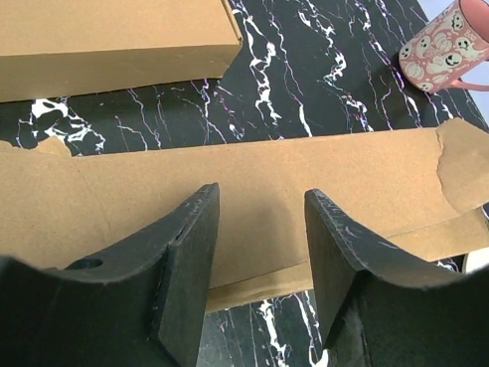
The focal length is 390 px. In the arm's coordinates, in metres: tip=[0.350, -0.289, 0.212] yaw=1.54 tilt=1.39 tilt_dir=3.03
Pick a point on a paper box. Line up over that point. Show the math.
Paper box: at (42, 206)
Spot straight below the gripper: (240, 212)
Offset right in the picture ≈ -0.074 m
Offset up in the picture ≈ -0.008 m
Picture right, in the arm's axes = (cos(yaw), sin(yaw)) = (cos(1.54), sin(1.54)) = (0.031, 1.000)
Picture up, in the arm's axes = (-sin(yaw), cos(yaw)) = (-1.000, 0.031)
Move = offset right * picture right + offset up * picture up = -0.074 * (0.031, 1.000) + (-0.008) * (-1.000, 0.031) = (0.006, -0.074) m
Goal = tip + move = (0.350, -0.289) + (0.006, -0.074) = (0.356, -0.363) m
Length of the move = sqrt(0.006^2 + (-0.074)^2) = 0.074 m
Lined up before the move (within 0.02 m)? 0.074 >= 0.02, so no
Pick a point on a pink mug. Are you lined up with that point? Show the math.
Pink mug: at (466, 37)
Spot straight below the gripper: (240, 212)
Offset right in the picture ≈ 0.321 m
Offset up in the picture ≈ 0.304 m
Picture right, in the arm's axes = (cos(yaw), sin(yaw)) = (cos(1.54), sin(1.54)) = (0.031, 1.000)
Picture up, in the arm's axes = (-sin(yaw), cos(yaw)) = (-1.000, 0.031)
Move = offset right * picture right + offset up * picture up = 0.321 * (0.031, 1.000) + 0.304 * (-1.000, 0.031) = (-0.294, 0.330) m
Goal = tip + move = (0.350, -0.289) + (-0.294, 0.330) = (0.056, 0.041) m
Length of the move = sqrt((-0.294)^2 + 0.330^2) = 0.442 m
Lined up (within 0.02 m)? 0.442 >= 0.02, so no
